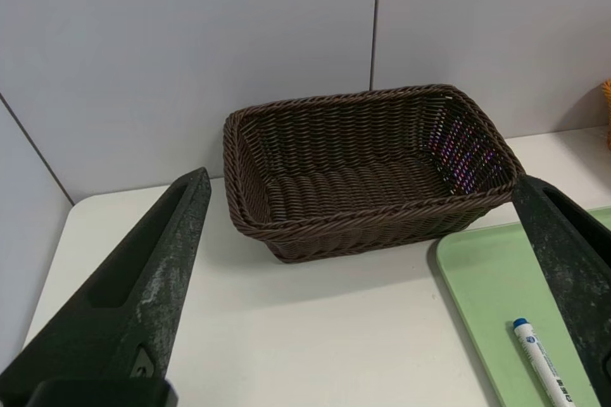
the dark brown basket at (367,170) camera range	54.9 cm.
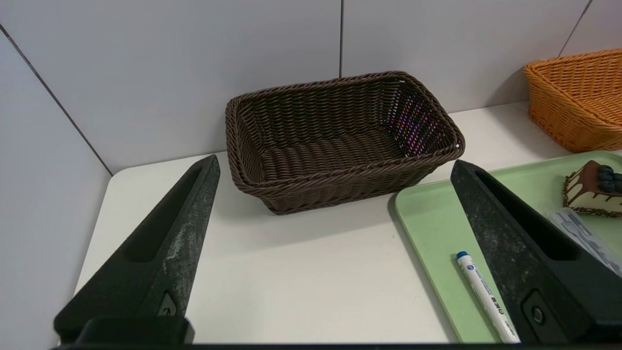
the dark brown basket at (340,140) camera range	54.1 cm.
